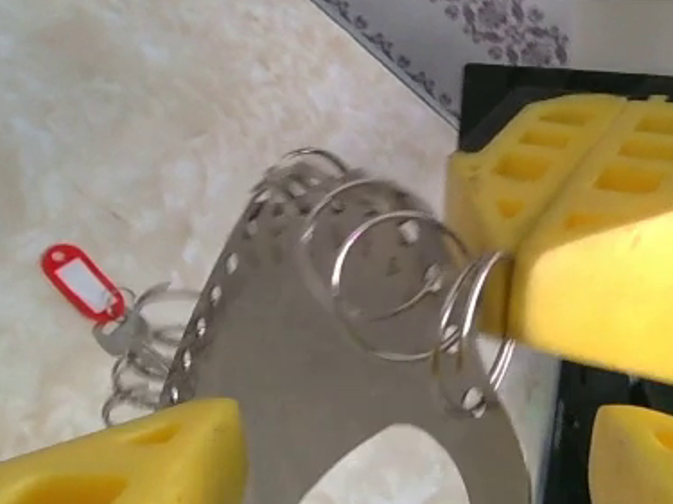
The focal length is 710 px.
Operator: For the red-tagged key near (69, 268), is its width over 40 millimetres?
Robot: no
